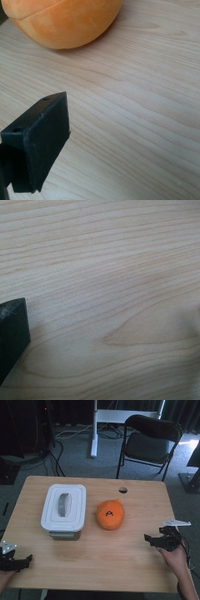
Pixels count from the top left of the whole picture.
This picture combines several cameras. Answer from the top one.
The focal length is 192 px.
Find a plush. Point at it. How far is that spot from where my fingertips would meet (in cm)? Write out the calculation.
Where the fingertips would meet: at (141, 105), depth ≈ 11.2 cm
Plush: at (63, 15), depth ≈ 18.5 cm
Forward = object depth - fingertip depth = 18.5 - 11.2 = 7.3 cm
Right of the fingertips ≈ -7.0 cm
Down from the fingertips ≈ -8.3 cm
Straight-line distance = sqrt(forward^2 + right^2 + down^2) = sqrt(7.3^2 + (-7.0)^2 + (-8.3)^2) = 13.1 cm
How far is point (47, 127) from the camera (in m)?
0.077
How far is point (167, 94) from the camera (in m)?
0.200
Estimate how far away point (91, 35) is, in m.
0.221
